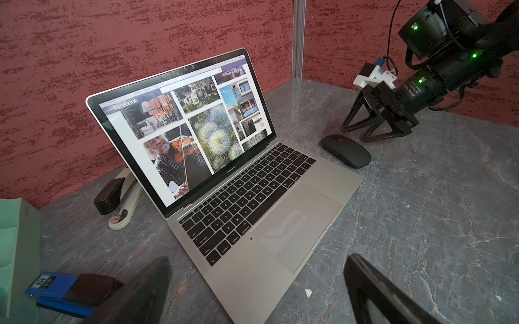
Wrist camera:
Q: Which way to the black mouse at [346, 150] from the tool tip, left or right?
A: Looks like right.
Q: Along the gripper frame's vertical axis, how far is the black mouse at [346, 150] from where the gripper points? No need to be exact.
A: It's 7 cm down.
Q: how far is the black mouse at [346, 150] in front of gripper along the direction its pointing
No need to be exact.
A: About 30 cm along the axis.
